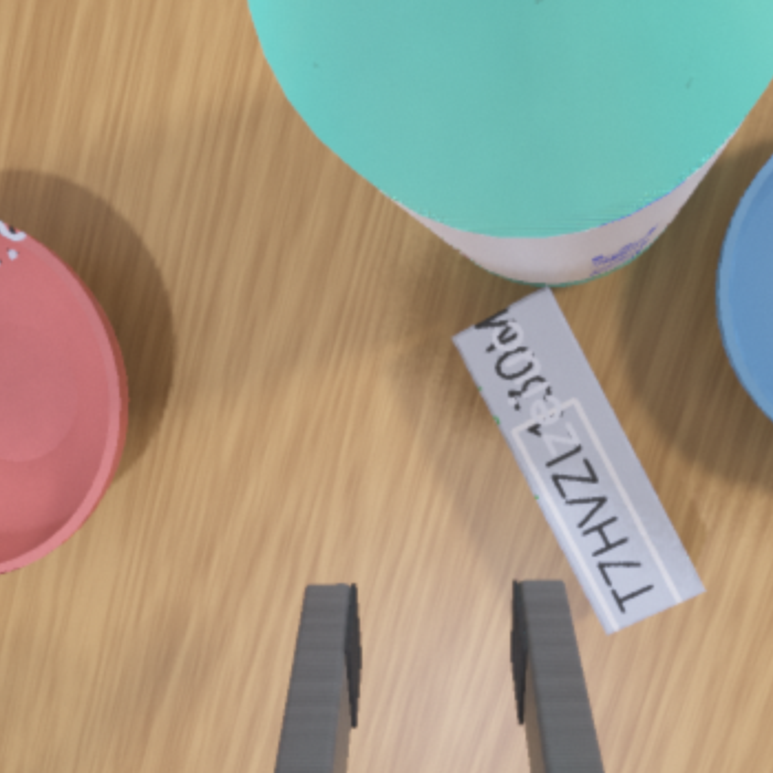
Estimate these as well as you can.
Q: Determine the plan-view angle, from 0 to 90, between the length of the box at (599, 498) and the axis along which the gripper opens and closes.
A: 63°
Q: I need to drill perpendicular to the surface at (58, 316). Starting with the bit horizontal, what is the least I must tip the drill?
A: 57°
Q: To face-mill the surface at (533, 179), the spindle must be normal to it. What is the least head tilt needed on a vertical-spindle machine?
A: 61°
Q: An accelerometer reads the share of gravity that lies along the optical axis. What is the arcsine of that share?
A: 78°
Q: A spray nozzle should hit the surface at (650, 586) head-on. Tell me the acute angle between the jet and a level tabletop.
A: 90°
